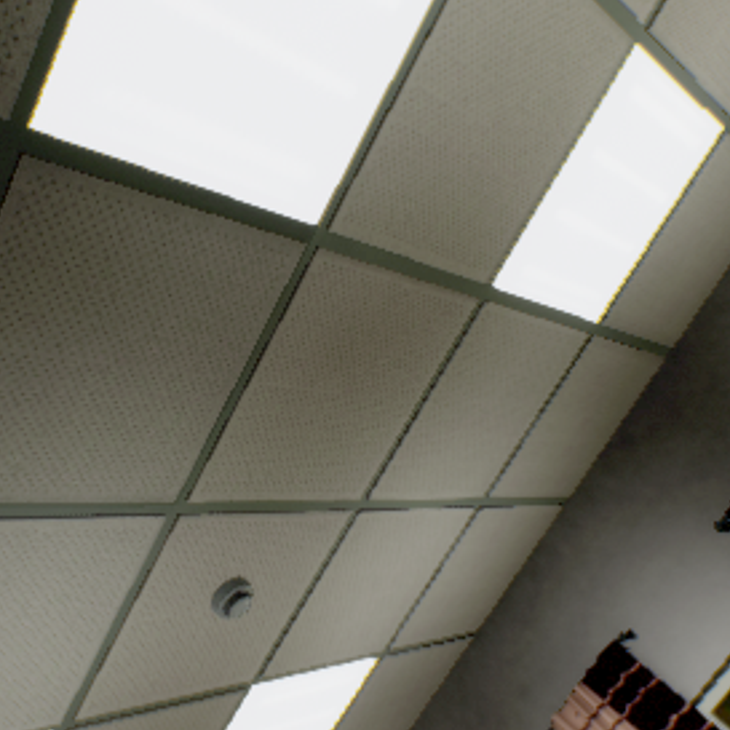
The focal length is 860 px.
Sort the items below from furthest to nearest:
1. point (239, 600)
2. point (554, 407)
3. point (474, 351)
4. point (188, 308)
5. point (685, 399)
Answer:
point (685, 399)
point (554, 407)
point (474, 351)
point (239, 600)
point (188, 308)

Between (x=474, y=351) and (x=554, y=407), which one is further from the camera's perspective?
(x=554, y=407)

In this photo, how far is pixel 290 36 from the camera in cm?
207

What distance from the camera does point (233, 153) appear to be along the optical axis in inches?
84.3

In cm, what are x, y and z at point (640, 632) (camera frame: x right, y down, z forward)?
(143, 144, 486)

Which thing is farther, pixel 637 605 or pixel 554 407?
pixel 637 605

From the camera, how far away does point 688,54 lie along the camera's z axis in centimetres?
337

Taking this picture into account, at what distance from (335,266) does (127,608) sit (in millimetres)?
1385

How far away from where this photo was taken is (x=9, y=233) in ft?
5.97

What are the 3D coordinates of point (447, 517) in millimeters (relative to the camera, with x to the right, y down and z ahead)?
(366, 728, 4192)

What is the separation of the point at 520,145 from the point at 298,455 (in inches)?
51.1

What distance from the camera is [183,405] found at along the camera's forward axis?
2.51m

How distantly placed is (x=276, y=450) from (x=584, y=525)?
2698mm

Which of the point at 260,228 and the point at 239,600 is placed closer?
the point at 260,228

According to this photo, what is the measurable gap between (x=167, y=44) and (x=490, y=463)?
9.19ft

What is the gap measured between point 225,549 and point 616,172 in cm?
207

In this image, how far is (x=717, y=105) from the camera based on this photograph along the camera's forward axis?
3.76 metres

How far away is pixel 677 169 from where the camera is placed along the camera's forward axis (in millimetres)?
3815

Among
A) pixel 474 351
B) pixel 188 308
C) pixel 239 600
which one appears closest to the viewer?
pixel 188 308

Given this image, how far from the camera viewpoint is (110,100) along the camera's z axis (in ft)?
5.99

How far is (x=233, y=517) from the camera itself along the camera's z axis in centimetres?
300

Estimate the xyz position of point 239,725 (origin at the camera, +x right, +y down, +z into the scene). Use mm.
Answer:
(-604, 1681, 3933)

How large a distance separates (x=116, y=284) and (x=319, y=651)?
2.54 metres
